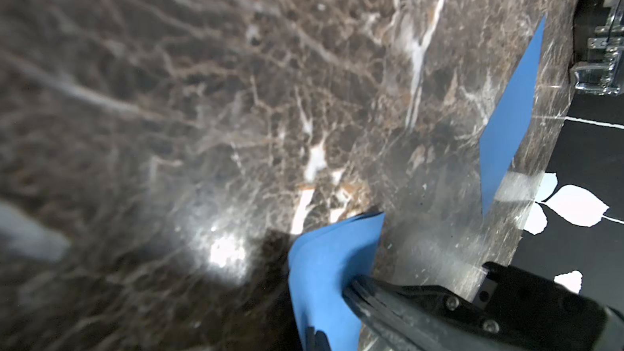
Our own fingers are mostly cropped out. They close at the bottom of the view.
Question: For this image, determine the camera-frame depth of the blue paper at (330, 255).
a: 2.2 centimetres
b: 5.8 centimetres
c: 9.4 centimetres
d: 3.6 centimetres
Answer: c

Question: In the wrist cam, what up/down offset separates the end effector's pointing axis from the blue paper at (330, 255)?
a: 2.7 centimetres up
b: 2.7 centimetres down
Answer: a

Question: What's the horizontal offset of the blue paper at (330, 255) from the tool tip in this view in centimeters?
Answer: 0.7 centimetres to the right

